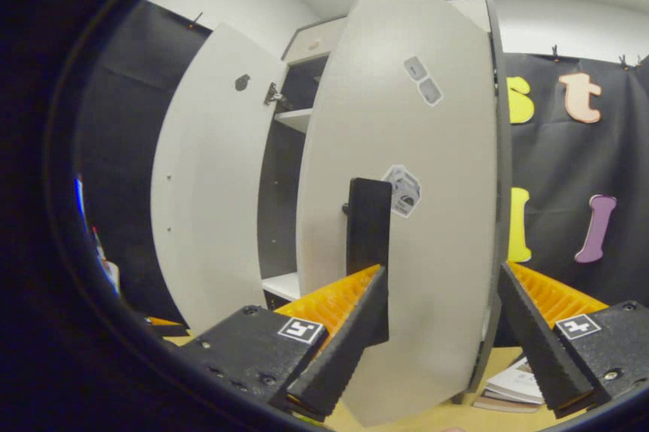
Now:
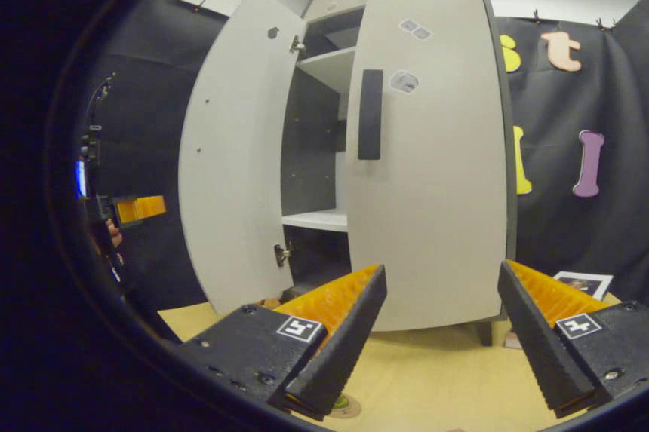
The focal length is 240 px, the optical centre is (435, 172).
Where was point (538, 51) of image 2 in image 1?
[554, 98]
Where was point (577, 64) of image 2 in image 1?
[596, 114]
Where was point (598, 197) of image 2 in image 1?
[601, 265]
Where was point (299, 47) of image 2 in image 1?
[277, 98]
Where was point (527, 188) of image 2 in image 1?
[526, 256]
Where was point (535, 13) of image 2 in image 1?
[554, 49]
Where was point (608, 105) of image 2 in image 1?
[625, 163]
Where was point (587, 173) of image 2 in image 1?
[593, 240]
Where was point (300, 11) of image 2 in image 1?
[282, 49]
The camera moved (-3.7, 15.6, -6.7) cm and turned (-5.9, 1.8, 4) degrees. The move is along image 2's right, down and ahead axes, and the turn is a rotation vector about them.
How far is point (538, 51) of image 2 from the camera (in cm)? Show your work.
Match in image 1: (554, 98)
Lens distortion: too large to triangulate
Depth by eye: about 86.3 cm
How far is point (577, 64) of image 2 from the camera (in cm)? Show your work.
Match in image 1: (596, 114)
Lens distortion: too large to triangulate
Depth by eye: about 81.0 cm
